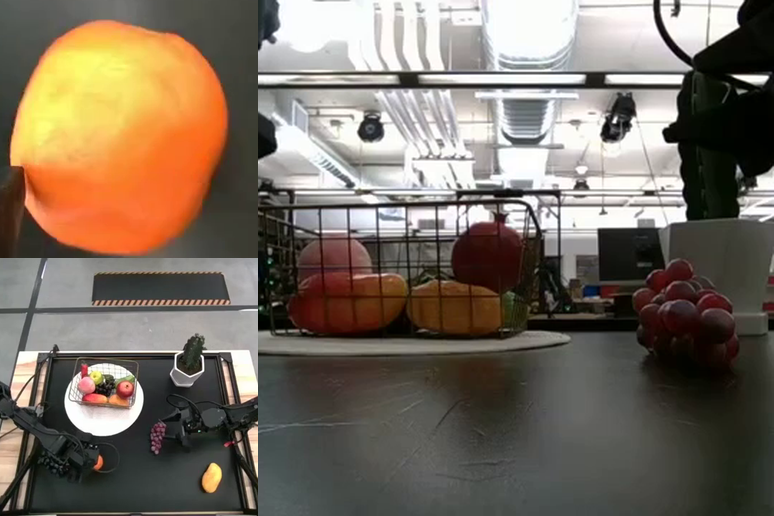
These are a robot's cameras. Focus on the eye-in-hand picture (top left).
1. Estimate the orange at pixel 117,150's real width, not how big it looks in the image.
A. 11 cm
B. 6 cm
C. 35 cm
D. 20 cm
B
